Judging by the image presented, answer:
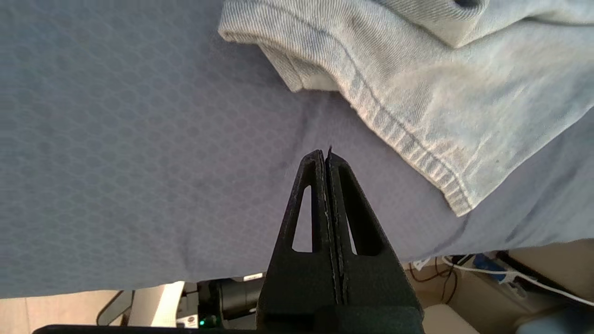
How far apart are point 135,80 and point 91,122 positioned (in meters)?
0.029

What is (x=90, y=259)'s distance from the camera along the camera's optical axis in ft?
0.586

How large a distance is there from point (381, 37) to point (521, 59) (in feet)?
0.510

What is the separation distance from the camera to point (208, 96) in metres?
0.163

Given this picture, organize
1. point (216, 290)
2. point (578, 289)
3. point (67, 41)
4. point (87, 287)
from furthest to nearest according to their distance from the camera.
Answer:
point (578, 289) → point (216, 290) → point (87, 287) → point (67, 41)

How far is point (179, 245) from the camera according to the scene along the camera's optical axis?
19.8cm

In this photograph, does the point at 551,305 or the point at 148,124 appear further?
the point at 551,305

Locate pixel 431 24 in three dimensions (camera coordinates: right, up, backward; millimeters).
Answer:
(78, 86, -174)

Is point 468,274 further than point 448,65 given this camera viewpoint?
Yes

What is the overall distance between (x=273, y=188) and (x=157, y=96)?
0.296 ft

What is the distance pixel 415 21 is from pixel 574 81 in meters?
0.228

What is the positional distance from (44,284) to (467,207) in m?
0.345

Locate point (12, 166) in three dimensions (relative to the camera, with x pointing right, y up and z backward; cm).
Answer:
(-13.3, 0.2, -13.9)

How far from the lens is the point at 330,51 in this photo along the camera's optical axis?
0.157 meters

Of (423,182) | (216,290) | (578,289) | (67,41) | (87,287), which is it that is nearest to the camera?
(67,41)

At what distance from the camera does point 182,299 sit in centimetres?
61.4

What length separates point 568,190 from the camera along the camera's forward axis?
1.275 ft

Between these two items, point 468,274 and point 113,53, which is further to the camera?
point 468,274

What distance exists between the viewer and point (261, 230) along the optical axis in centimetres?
21.9

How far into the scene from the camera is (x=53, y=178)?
0.147 meters

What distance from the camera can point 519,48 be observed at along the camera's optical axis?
0.776ft

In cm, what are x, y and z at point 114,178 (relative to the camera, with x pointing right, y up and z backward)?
(-9.7, -0.4, -15.9)

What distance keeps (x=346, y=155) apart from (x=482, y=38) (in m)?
0.125
